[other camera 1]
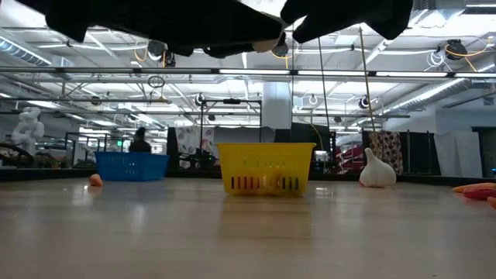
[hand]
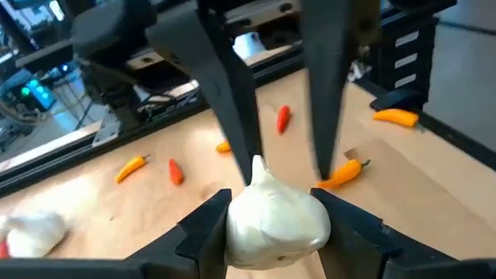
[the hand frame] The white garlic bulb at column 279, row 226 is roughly 0.031m across.
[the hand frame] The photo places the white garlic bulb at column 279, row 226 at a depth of 0.080m.
